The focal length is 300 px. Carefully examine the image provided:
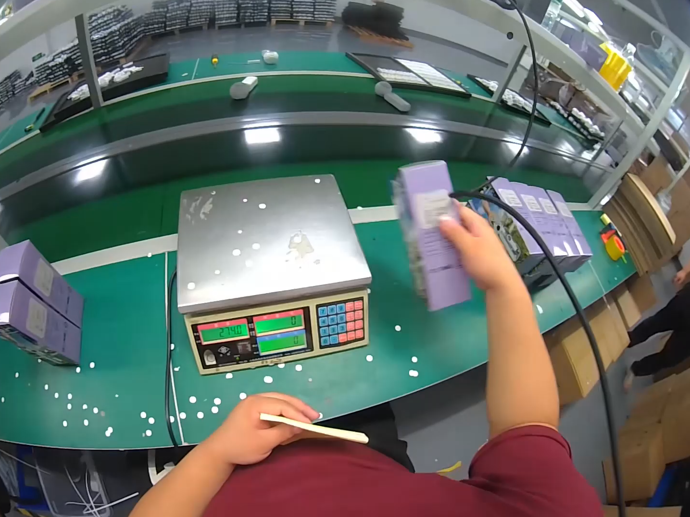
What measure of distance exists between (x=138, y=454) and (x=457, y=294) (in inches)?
27.78

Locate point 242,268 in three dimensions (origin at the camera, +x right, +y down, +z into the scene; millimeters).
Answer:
(-141, 13, 395)

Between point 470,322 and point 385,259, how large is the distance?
0.703 feet

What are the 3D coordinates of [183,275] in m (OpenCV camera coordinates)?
(-0.223, 0.021, 0.368)

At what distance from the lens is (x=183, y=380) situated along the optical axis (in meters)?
0.38

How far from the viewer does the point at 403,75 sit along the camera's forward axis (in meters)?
1.15

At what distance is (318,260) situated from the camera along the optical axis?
425mm

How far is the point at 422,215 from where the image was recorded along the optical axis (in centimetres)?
37.7

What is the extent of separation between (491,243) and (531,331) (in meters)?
0.13

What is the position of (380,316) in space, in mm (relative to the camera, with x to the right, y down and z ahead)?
(62, 100, 512)

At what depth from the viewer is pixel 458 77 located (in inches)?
56.74

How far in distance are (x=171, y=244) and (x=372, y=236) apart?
1.300ft

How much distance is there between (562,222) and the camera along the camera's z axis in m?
0.54

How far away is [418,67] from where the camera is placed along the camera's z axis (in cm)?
129.1

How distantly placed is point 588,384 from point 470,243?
1.07 meters

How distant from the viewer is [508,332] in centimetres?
34.4

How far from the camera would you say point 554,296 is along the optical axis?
635mm

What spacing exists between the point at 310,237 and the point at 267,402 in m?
0.24
